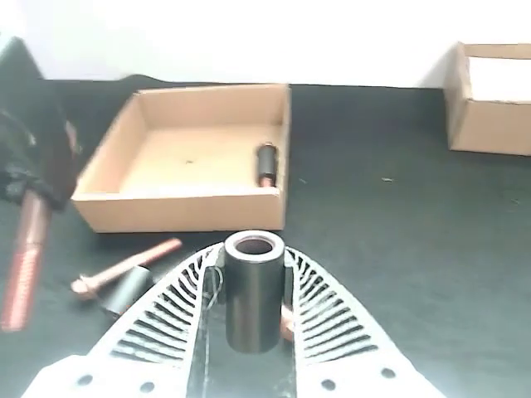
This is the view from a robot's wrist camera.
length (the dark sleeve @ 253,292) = 4.1 cm
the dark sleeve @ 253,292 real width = 1.9 cm
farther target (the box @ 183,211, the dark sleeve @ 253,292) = the box
